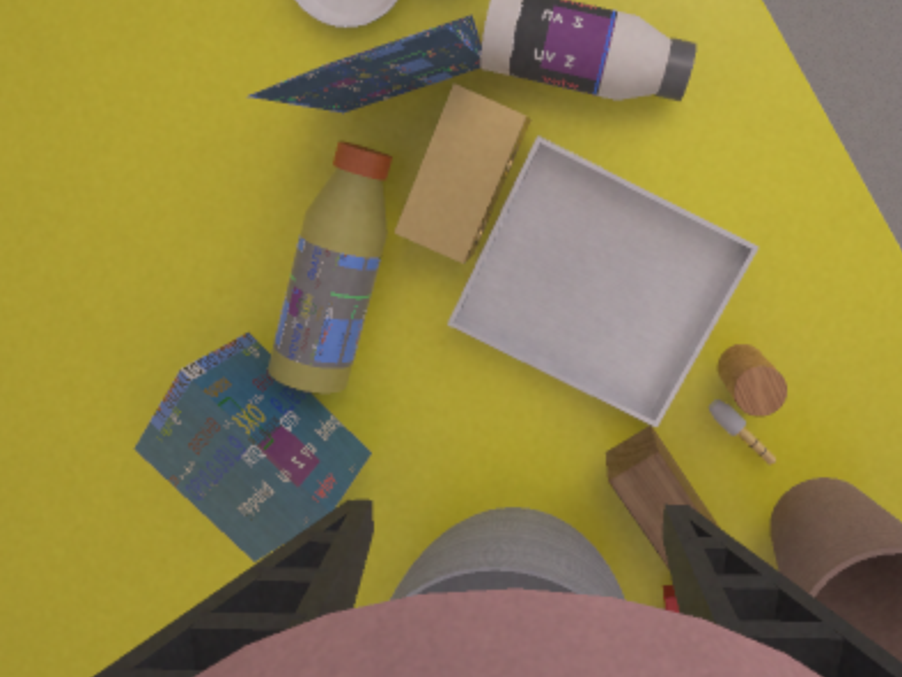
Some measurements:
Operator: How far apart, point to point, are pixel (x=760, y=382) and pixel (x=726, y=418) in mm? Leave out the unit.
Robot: 52
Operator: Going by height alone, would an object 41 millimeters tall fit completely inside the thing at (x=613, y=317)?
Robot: no
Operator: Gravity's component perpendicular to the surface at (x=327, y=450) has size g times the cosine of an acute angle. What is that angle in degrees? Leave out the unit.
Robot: 90
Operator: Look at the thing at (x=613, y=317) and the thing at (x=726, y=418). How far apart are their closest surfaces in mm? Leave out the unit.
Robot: 26
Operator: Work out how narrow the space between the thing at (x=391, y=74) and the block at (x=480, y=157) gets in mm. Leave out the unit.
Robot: 9
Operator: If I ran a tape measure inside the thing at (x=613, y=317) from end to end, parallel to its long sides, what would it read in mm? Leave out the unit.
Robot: 128
